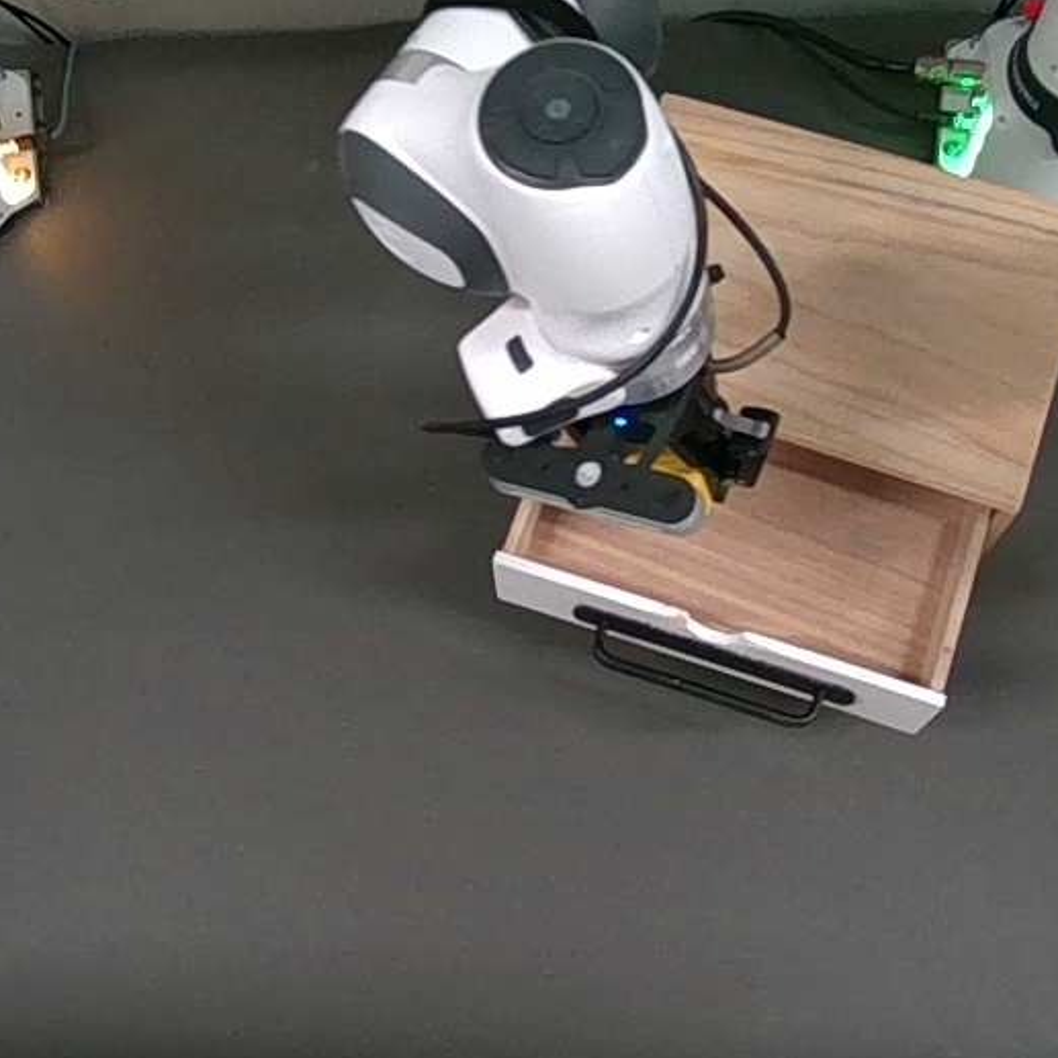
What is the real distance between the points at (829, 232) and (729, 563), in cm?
25.5
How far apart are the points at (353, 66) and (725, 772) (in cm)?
78.0
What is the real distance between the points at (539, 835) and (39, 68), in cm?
91.1
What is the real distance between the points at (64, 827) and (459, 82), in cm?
71.5
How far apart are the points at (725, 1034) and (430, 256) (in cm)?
64.4
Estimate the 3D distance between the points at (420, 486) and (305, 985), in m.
0.43
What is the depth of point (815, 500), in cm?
100.2
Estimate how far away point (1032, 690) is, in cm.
107.3
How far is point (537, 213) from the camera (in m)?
0.54
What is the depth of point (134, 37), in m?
1.35
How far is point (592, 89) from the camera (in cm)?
53.0
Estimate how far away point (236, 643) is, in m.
1.12
